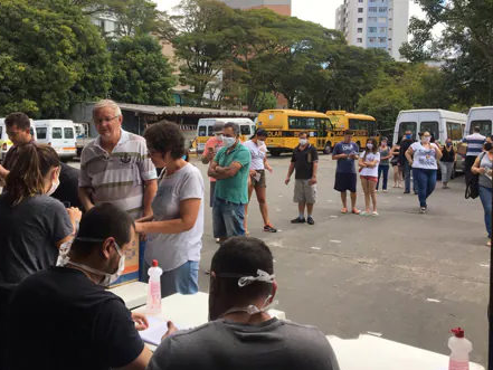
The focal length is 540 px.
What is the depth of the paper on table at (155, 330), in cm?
295.3
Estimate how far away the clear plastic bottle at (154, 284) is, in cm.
323.6
